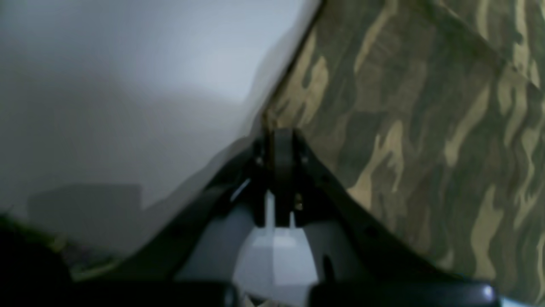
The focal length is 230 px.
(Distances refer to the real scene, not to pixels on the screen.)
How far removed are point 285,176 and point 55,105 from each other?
0.121 metres

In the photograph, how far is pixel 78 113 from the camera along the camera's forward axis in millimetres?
116

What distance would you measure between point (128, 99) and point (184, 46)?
0.040m

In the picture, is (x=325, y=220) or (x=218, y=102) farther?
(x=218, y=102)

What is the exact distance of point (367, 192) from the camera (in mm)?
131

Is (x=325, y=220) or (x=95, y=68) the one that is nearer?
(x=325, y=220)

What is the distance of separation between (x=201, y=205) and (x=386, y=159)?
0.359 feet

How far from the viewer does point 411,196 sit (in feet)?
0.456

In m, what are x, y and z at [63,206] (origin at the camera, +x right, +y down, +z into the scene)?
(-0.106, 0.025, 0.113)

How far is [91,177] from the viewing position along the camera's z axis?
11.5cm

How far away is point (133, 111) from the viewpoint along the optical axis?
11.8cm

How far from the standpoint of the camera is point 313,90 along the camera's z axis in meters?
0.125

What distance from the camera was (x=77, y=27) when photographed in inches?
4.59

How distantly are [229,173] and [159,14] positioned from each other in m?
0.099

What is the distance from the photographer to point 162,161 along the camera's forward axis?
119 mm

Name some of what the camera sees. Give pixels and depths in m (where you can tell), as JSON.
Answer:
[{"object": "t-shirt", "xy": [426, 128]}, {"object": "table", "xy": [106, 85], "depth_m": 0.117}]

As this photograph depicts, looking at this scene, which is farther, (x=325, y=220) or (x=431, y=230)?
(x=431, y=230)

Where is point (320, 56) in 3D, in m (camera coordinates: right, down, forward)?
(0.024, -0.055, 0.127)
